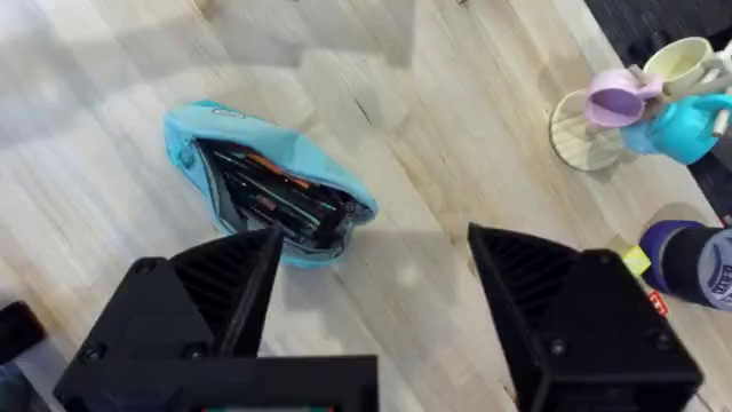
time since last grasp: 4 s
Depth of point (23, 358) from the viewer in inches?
17.0 inches

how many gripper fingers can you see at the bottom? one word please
two

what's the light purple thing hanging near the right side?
it's a light purple mug.

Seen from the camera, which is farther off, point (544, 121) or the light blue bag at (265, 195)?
point (544, 121)

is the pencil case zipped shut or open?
it's open

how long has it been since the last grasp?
it's been 4 seconds since the last grasp.

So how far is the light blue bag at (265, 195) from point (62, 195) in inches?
8.5 inches

